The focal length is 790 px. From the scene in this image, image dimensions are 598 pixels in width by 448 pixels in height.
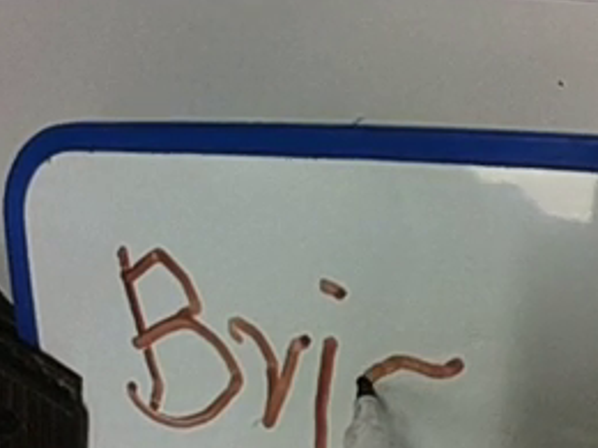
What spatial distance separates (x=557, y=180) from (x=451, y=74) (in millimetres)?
360

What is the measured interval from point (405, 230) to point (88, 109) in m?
0.445

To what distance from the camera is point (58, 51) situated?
62.4 centimetres

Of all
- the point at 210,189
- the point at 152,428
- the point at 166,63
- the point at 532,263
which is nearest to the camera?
the point at 532,263

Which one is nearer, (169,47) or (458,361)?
(458,361)

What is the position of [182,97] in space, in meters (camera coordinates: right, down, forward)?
(-0.078, -0.084, 0.525)

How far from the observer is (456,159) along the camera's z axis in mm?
133

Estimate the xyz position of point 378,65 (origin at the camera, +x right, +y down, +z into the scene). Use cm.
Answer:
(5.0, -10.1, 49.8)

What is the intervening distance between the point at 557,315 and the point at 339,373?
0.144 ft

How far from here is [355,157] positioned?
0.457 ft

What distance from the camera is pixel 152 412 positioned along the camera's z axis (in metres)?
0.171

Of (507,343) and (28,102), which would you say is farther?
(28,102)

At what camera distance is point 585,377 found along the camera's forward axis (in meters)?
0.132

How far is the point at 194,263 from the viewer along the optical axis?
6.19 inches

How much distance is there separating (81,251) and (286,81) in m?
0.357

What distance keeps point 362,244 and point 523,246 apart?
29mm

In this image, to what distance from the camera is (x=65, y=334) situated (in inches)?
6.87

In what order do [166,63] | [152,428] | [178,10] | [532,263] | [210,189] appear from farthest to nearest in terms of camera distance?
[178,10], [166,63], [152,428], [210,189], [532,263]

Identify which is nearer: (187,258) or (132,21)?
(187,258)

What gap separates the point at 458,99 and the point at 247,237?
32.9cm

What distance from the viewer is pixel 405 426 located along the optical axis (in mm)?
148

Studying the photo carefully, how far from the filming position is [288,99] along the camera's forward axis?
1.621 ft

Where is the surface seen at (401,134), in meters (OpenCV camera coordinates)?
(0.018, -0.016, 0.136)
